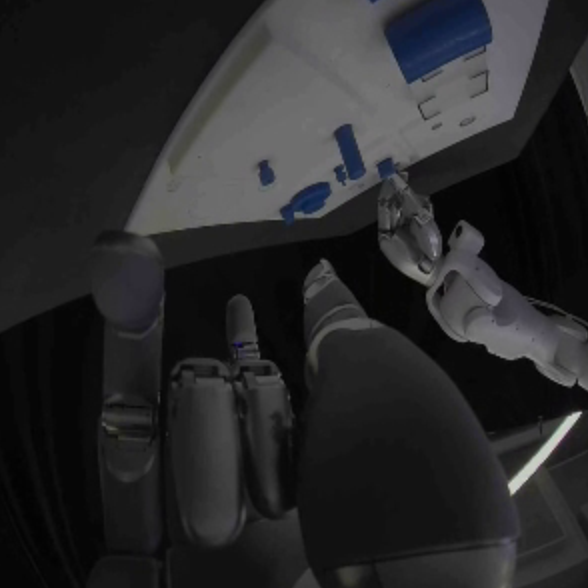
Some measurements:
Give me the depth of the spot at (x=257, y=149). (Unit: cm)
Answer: 20.5 cm
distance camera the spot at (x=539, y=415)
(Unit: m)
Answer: 1.011 m
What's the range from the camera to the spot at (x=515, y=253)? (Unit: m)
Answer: 1.133 m
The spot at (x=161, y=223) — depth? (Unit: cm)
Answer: 26.8 cm
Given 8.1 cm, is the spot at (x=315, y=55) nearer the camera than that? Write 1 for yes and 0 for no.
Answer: 0
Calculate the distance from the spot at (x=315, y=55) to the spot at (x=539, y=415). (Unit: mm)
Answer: 1678 mm
